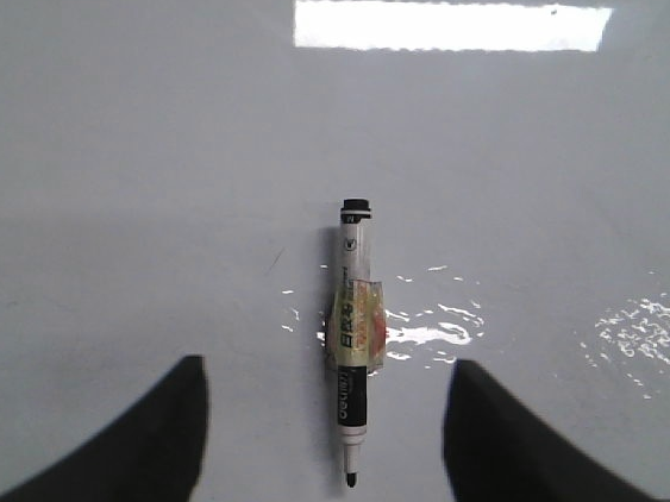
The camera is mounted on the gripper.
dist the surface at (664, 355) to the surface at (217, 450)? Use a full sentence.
In the real scene, the surface at (664, 355) and the surface at (217, 450) are separated by 245 millimetres, point to point.

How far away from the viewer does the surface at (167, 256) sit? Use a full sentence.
The estimated depth of the surface at (167, 256) from the camera is 293 millimetres.

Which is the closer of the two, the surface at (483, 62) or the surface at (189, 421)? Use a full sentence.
Depth-wise, of the surface at (483, 62) and the surface at (189, 421), the nearer is the surface at (189, 421).

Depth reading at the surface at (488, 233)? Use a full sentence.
From where the picture was taken, the surface at (488, 233) is about 319 millimetres away.

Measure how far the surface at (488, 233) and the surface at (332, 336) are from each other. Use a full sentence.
Going straight from the surface at (488, 233) to the surface at (332, 336) covers 103 millimetres.

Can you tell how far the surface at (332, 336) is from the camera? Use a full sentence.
From the lens, the surface at (332, 336) is about 287 millimetres away.

